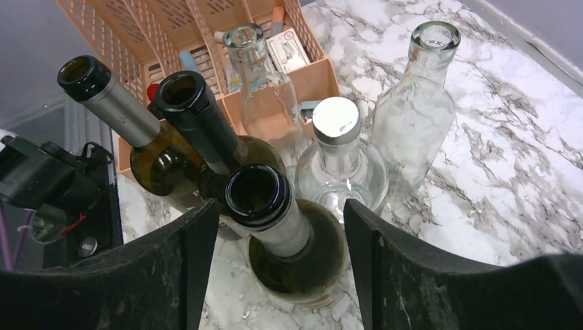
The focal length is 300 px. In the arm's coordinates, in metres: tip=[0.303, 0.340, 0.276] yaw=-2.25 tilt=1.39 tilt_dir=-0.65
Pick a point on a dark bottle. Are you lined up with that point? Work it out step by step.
Dark bottle: at (298, 251)
Spot straight below the gripper: (282, 204)
Error right in the image ≈ 0.002 m
Error up in the image ≈ -0.014 m
Image right, in the arm's axes = (cos(yaw), sin(yaw)) = (cos(-2.25), sin(-2.25)) = (-0.628, -0.778)
Image up, in the arm's axes = (-sin(yaw), cos(yaw)) = (0.778, -0.628)
Move = error right × image right + error up × image up = 0.002 × (-0.628, -0.778) + (-0.014) × (0.778, -0.628) = (-0.012, 0.007) m
Target = tip + move = (0.303, 0.340) + (-0.012, 0.007) = (0.291, 0.347) m
Length of the move = √((-0.012)² + 0.007²) = 0.014 m
Lined up (within 0.02 m)? 0.014 < 0.02, so yes
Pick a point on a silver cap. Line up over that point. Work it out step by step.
Silver cap: at (337, 116)
Spot straight below the gripper: (282, 204)
Error right in the image ≈ 0.031 m
Error up in the image ≈ 0.071 m
Image right, in the arm's axes = (cos(yaw), sin(yaw)) = (cos(-2.25), sin(-2.25)) = (-0.628, -0.778)
Image up, in the arm's axes = (-sin(yaw), cos(yaw)) = (0.778, -0.628)
Move = error right × image right + error up × image up = 0.031 × (-0.628, -0.778) + 0.071 × (0.778, -0.628) = (0.036, -0.069) m
Target = tip + move = (0.303, 0.340) + (0.036, -0.069) = (0.339, 0.271) m
Length of the move = √(0.036² + (-0.069)²) = 0.078 m
Already lined up (within 0.02 m)? 0.078 ≥ 0.02, so no
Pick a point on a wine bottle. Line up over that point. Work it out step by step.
Wine bottle: at (185, 100)
Spot straight below the gripper: (282, 204)
Error right in the image ≈ -0.050 m
Error up in the image ≈ 0.054 m
Image right, in the arm's axes = (cos(yaw), sin(yaw)) = (cos(-2.25), sin(-2.25)) = (-0.628, -0.778)
Image up, in the arm's axes = (-sin(yaw), cos(yaw)) = (0.778, -0.628)
Move = error right × image right + error up × image up = -0.050 × (-0.628, -0.778) + 0.054 × (0.778, -0.628) = (0.073, 0.005) m
Target = tip + move = (0.303, 0.340) + (0.073, 0.005) = (0.376, 0.345) m
Length of the move = √(0.073² + 0.005²) = 0.073 m
Already lined up (within 0.02 m)? 0.073 ≥ 0.02, so no
